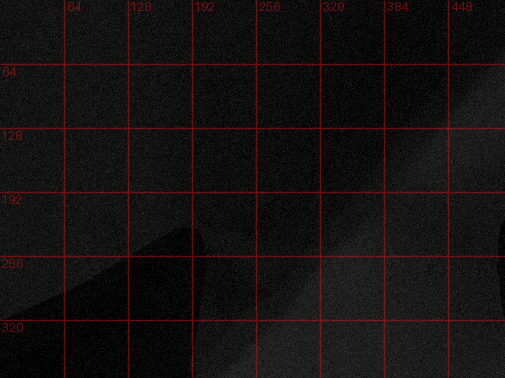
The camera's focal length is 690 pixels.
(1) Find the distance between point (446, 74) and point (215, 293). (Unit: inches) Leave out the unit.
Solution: 4.9
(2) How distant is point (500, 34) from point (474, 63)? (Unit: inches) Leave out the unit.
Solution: 0.4
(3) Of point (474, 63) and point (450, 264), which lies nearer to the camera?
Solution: point (474, 63)
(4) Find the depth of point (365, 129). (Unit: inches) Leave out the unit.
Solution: 6.4
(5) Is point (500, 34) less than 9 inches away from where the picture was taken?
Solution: Yes
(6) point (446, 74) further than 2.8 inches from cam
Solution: Yes
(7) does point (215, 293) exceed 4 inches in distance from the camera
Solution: Yes
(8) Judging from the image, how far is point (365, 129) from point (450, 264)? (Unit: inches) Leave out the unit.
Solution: 1.8
